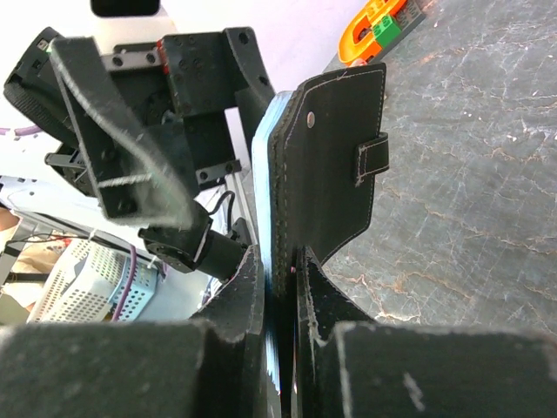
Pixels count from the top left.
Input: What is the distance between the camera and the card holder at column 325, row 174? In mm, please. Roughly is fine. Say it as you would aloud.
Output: one hundred sixty-five millimetres
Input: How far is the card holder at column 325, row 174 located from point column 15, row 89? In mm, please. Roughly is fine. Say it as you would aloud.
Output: two hundred forty-two millimetres
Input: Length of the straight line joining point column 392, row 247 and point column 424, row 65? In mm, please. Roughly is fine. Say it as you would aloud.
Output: two hundred thirty-six millimetres
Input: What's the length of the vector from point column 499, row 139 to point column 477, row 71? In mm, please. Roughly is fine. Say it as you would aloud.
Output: ninety-eight millimetres
